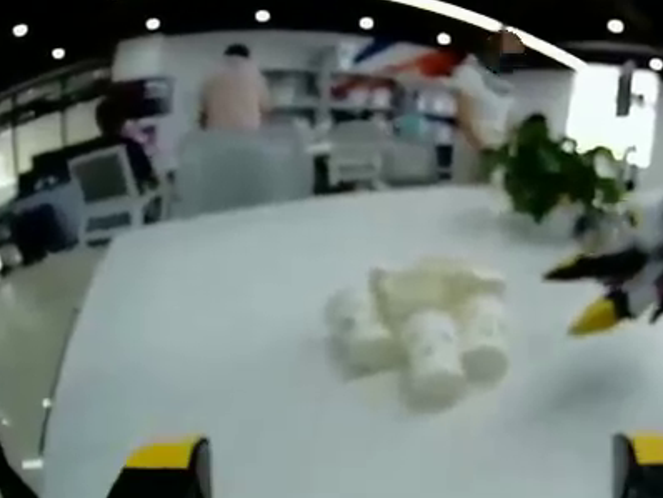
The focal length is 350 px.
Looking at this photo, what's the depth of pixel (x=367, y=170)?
298.0 centimeters.
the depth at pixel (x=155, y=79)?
244.2 centimeters.
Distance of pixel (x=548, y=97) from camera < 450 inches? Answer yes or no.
Yes.
